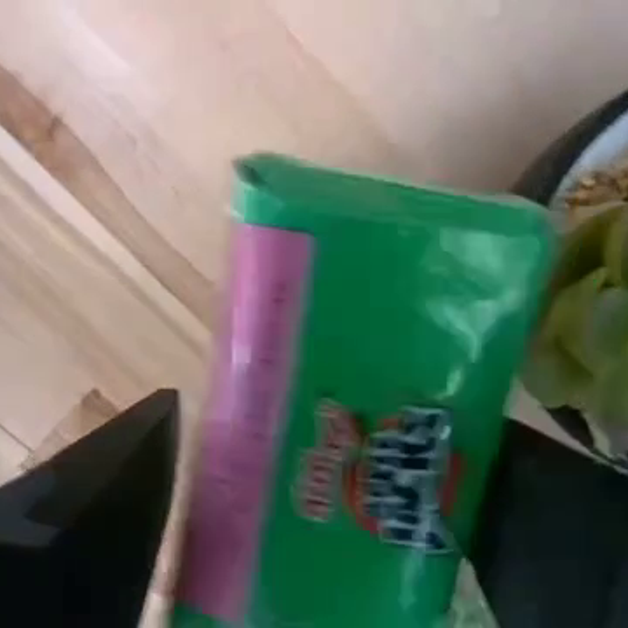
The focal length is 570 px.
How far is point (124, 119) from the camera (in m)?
0.19
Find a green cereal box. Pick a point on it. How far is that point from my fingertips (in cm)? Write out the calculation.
Where the fingertips would meet: at (314, 417), depth ≈ 11.0 cm
Green cereal box: at (379, 402), depth ≈ 7.7 cm
Ahead = object depth - fingertip depth = 7.7 - 11.0 = -3.3 cm
Right of the fingertips ≈ 0.6 cm
Down from the fingertips ≈ -0.8 cm
Straight-line distance = √(ahead² + right² + down²) = √((-3.3)² + 0.6² + (-0.8)²) = 3.4 cm
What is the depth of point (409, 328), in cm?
7.6
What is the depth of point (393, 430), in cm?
7.8
